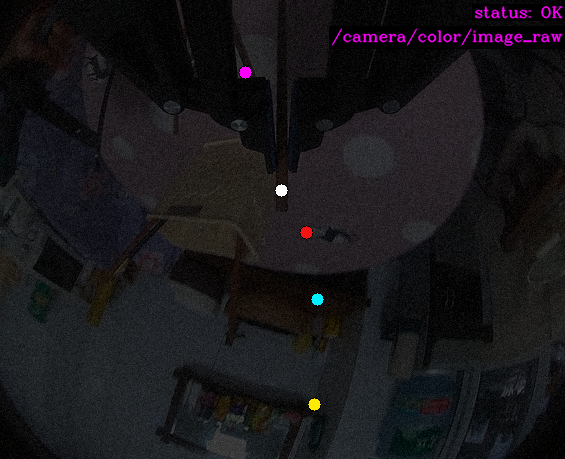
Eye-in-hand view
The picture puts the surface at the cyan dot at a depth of 82.4 cm.
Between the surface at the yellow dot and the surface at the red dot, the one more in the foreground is the surface at the red dot.
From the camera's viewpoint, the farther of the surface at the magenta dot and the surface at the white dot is the surface at the magenta dot.
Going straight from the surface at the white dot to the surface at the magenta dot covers 17.8 cm.
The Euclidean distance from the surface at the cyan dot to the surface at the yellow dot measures 68.4 cm.
